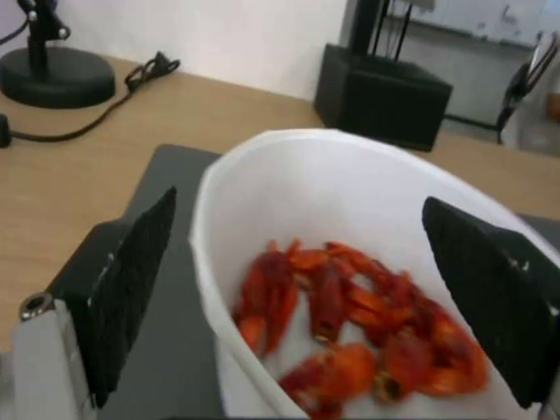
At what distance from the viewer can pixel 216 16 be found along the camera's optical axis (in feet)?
2.026

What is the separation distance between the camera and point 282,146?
27.3 cm

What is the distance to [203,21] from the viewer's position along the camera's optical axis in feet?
2.034

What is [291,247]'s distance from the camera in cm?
28.4

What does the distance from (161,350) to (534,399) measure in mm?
211

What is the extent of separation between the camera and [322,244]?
0.302 metres

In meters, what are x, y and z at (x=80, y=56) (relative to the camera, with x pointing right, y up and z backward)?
(-0.331, 0.192, -0.528)

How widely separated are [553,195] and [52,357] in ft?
2.505

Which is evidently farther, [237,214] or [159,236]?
[237,214]

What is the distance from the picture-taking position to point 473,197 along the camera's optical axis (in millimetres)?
253

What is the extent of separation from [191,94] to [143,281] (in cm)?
52.2

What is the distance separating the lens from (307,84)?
0.677 meters

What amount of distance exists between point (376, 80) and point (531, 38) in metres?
3.042

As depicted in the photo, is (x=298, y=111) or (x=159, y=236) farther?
(x=298, y=111)

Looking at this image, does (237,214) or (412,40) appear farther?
(412,40)

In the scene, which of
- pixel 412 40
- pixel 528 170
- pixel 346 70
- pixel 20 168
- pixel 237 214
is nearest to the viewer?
pixel 237 214

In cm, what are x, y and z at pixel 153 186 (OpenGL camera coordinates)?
(-13.9, 2.0, -35.5)

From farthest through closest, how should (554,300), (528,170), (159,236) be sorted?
(528,170) > (159,236) > (554,300)

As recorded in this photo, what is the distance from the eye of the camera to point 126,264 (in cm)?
9.3

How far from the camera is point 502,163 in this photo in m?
0.665

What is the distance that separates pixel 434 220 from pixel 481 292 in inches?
1.15

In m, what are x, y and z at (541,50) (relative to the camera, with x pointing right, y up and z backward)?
(1.522, 0.699, -1.898)

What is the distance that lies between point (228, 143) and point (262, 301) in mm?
281
